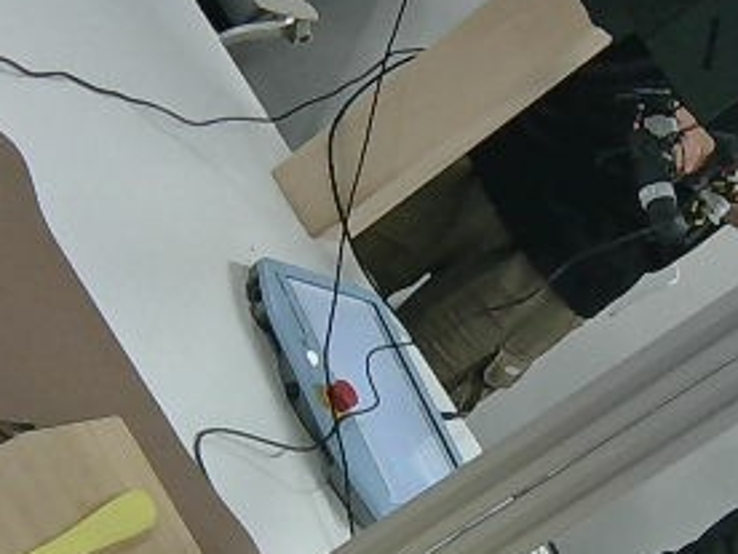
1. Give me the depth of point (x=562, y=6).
130.3 cm.
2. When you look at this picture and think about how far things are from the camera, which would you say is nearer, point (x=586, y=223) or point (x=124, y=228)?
Point (x=124, y=228).
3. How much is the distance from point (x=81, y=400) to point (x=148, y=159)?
52.1 cm.
